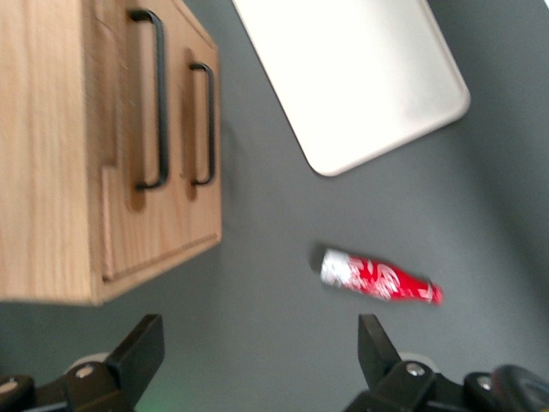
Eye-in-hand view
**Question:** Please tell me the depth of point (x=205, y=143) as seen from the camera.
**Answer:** 49.7 cm

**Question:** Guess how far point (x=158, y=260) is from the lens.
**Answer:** 37.3 cm

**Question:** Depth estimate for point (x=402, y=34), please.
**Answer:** 53.6 cm

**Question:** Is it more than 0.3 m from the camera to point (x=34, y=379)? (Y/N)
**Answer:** Y

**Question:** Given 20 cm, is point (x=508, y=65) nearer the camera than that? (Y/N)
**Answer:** N

